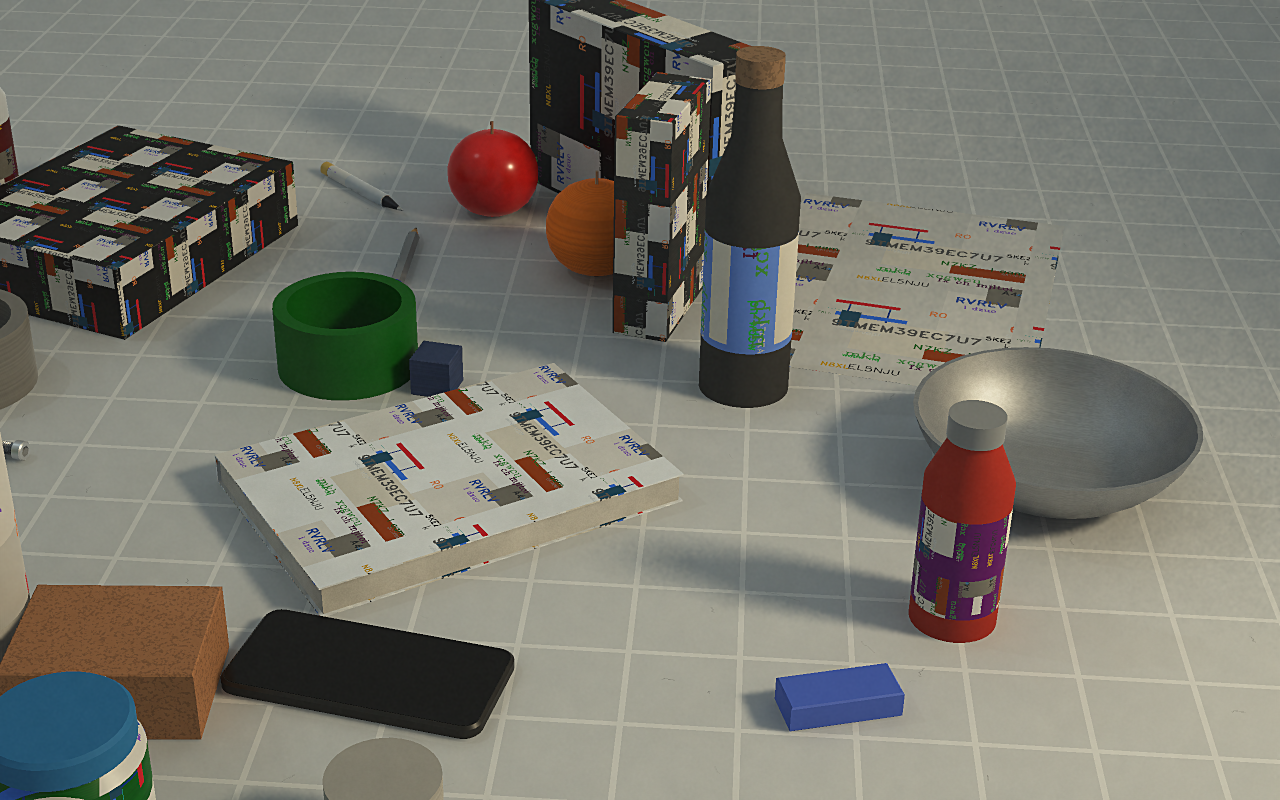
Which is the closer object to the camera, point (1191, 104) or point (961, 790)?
point (961, 790)

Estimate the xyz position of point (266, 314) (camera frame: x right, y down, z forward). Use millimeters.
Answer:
(-266, -61, 1300)

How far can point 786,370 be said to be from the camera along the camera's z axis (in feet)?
3.945

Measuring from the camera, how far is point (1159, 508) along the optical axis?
110.1cm

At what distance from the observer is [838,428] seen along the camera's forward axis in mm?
1176

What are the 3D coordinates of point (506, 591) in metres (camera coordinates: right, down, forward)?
(-0.074, 0.107, 1.015)

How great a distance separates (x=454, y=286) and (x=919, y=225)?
38.0 centimetres

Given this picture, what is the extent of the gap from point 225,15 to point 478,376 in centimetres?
81.8

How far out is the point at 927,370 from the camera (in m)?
1.246

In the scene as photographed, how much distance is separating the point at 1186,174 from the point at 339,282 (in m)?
0.748

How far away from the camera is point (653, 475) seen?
108.6 centimetres

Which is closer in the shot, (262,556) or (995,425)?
(995,425)

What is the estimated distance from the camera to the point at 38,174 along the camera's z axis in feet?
4.502

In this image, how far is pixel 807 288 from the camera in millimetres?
1352

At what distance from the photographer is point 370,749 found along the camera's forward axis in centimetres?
83.5

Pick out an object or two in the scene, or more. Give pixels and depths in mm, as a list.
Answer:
- bottle (963, 527): 946 mm

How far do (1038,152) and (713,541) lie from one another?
26.85 inches

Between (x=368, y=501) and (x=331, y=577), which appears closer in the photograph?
(x=331, y=577)
